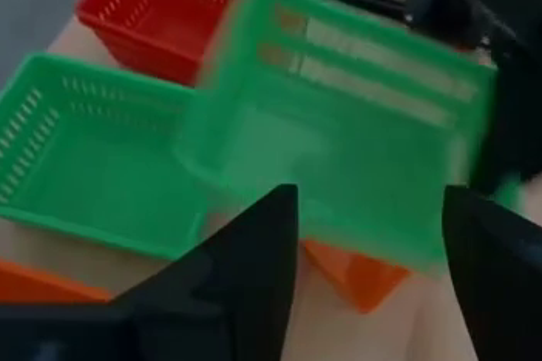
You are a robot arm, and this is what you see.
Aiming the tool tip at the red basket @ (153,5) without moving forward requires 18 cm to the left and 0 cm up.
With respect to the fingers, the green basket @ (64,165) is located on the left.
Straight-line range from the fingertips to the orange basket @ (363,276): 42 cm.
